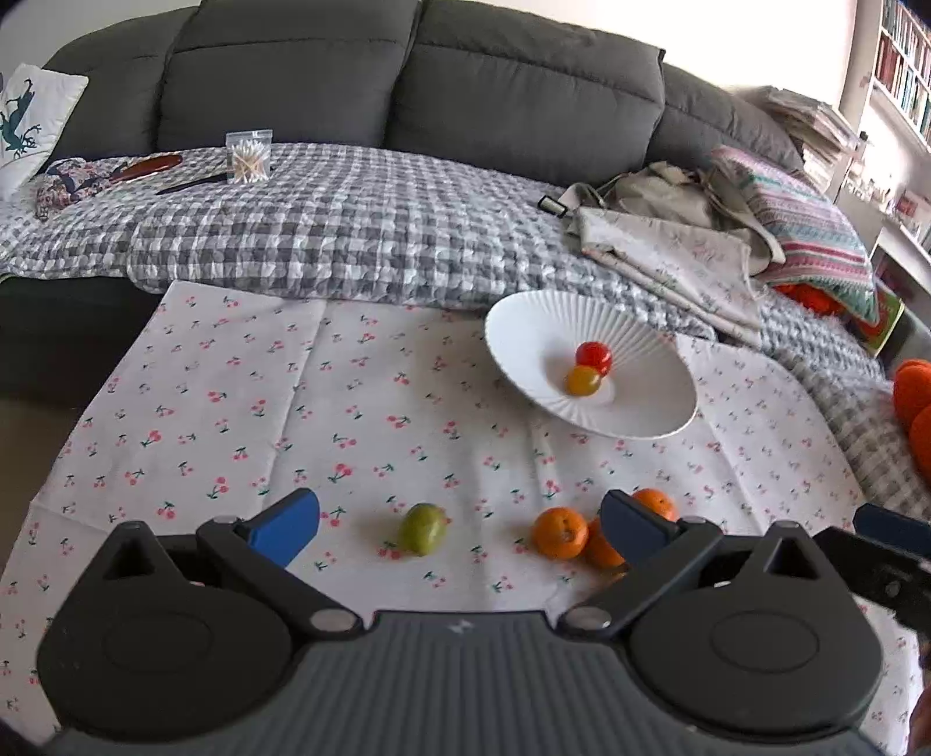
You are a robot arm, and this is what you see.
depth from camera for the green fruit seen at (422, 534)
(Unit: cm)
Estimated at 24.5 centimeters.
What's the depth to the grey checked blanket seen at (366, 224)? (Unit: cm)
I'd say 45.0 centimeters.
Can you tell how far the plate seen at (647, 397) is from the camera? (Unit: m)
Estimated at 0.385 meters.
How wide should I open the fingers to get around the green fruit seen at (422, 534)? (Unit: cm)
I'd put it at 2.6 centimeters.
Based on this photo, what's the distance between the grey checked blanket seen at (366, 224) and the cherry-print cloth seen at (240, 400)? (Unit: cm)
24.5 centimeters
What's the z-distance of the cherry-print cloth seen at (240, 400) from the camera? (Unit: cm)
Somewhere near 31.7 centimeters.
